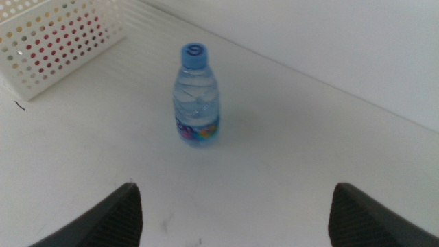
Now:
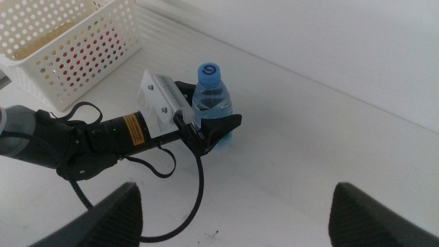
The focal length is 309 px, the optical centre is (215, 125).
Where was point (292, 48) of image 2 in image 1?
[290, 41]
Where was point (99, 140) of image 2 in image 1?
moved
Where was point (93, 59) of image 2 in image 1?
[68, 43]
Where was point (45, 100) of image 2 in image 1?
[8, 86]
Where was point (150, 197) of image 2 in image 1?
hidden
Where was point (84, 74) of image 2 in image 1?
[57, 60]
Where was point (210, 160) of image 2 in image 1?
[195, 160]
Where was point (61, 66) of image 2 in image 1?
[28, 47]
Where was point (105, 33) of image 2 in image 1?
[84, 15]
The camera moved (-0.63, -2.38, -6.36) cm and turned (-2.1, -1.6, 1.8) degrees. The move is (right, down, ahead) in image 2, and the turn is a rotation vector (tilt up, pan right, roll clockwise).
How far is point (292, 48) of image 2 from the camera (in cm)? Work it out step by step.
Same point in image 1: (290, 41)
Lens distortion: small
Corrected for the turn = (290, 41) rotated by (2.1, 1.6, -1.8) degrees = (297, 26)
Parallax in y = 26 - 48 = -22 px
Pixels from centre = 26 - 125 = -99 px
Depth = (focal length × move down - pixels from centre × move ahead) / parallax = (309 × (-2.38) - (-99) × (-6.36)) / (-22) = (-735.42 - 629.64) / (-22) = -1365.06 / (-22) = 62.0 cm
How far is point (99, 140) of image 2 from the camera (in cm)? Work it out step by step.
Same point in image 1: it moved, so can't triangulate
Estimated depth ≈ 38.4 cm
